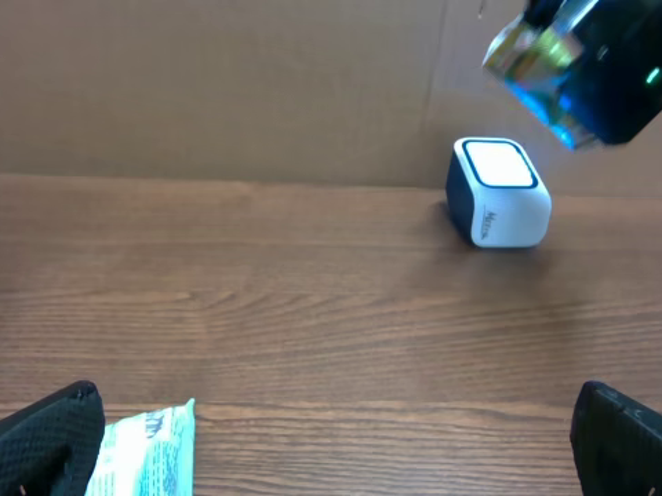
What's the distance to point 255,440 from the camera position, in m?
0.273 m
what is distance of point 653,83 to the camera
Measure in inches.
11.2 in
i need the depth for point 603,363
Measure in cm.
35.0 cm
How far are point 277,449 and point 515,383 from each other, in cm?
17.8 cm
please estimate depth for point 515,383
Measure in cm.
32.7 cm
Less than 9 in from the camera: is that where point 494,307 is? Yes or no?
no
